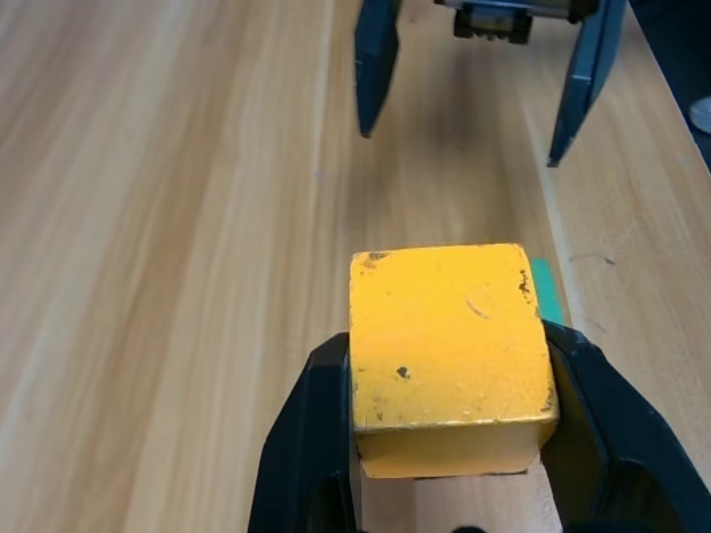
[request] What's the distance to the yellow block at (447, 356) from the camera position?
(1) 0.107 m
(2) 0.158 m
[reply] (1)
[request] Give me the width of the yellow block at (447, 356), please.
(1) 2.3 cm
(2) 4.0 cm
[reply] (2)
